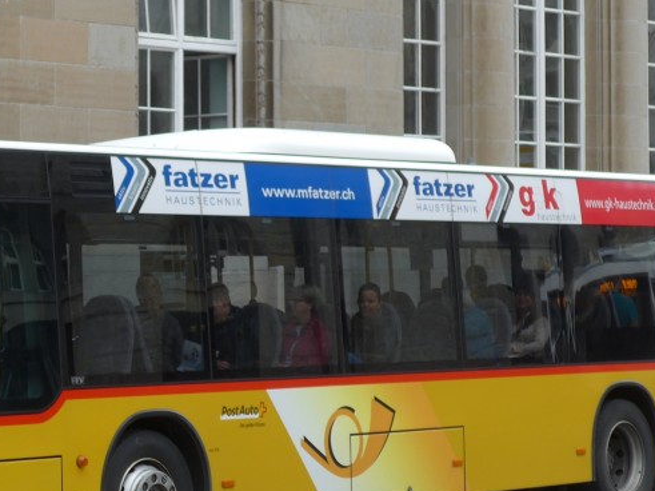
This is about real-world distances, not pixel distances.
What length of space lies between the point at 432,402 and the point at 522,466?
1201mm

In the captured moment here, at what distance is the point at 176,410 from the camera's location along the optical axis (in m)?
13.9

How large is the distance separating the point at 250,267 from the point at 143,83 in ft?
28.2

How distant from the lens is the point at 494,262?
1652 cm

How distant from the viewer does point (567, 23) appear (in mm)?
28765

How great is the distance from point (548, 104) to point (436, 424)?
1310cm

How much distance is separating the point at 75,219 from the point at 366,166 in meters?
2.85

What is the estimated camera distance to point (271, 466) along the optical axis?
47.6ft

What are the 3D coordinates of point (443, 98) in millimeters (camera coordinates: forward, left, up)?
(26964, -1402, 1787)

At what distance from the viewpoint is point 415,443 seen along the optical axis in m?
15.7

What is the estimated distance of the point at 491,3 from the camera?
26.9 m

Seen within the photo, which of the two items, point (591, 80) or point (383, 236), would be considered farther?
point (591, 80)

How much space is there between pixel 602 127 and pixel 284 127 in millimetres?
6455

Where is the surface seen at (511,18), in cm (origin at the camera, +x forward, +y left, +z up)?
(2719, -224, 278)

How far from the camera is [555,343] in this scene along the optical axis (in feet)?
56.2

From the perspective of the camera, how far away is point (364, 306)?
50.4 ft

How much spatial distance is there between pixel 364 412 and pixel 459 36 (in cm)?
1220

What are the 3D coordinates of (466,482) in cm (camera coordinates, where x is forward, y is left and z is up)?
(1612, -99, -170)

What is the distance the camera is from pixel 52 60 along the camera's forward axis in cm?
2120

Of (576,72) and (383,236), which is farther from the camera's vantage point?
(576,72)
